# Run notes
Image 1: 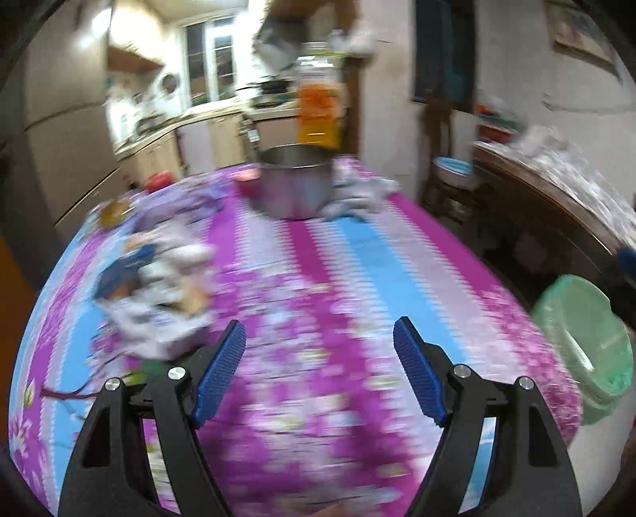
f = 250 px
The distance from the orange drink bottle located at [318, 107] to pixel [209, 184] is 0.252 meters.
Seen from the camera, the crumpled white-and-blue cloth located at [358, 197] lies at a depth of 0.357 meters.
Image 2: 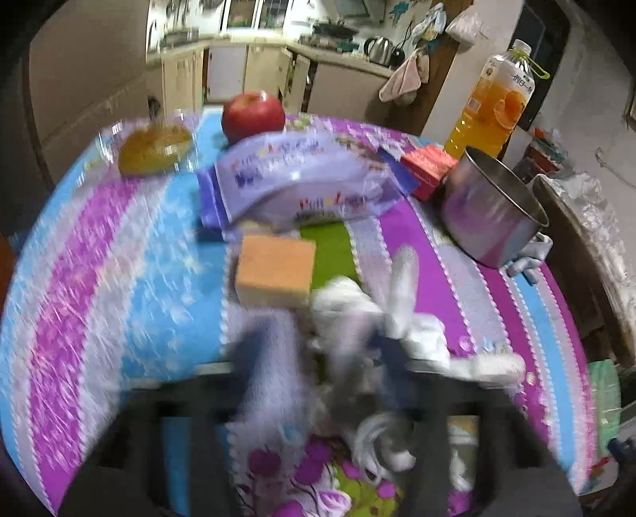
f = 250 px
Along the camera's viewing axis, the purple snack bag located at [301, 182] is 0.166 meters out.
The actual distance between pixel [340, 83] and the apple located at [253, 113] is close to 1.176 meters.
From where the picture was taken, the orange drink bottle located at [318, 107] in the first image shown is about 0.406 meters away.
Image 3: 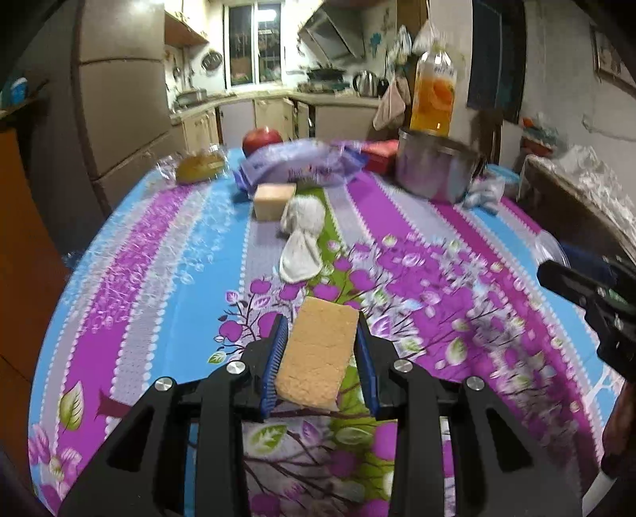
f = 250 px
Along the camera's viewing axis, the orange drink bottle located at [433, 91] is 0.360 meters out.
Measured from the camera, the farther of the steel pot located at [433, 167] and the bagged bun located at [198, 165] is the bagged bun.
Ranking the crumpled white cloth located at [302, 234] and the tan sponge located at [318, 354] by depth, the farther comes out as the crumpled white cloth.
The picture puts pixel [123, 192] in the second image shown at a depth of 0.188 meters.
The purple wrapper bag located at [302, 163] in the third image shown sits 0.311 meters from the camera.
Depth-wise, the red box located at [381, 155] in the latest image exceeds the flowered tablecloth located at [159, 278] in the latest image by 0.166 meters.
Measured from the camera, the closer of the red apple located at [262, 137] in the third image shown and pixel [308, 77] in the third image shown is the red apple located at [262, 137] in the third image shown.
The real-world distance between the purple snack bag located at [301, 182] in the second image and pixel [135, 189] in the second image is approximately 0.186 meters.
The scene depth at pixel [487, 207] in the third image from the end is 1.001 meters.
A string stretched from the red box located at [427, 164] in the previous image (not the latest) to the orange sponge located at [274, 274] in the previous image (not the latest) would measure 0.241 meters.
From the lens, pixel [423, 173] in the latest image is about 0.322 meters away.
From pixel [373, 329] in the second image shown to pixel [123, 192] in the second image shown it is 0.270 meters.
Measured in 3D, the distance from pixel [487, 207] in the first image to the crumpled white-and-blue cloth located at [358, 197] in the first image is 1.035 meters.
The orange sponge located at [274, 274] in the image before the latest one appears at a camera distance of 0.139 meters.
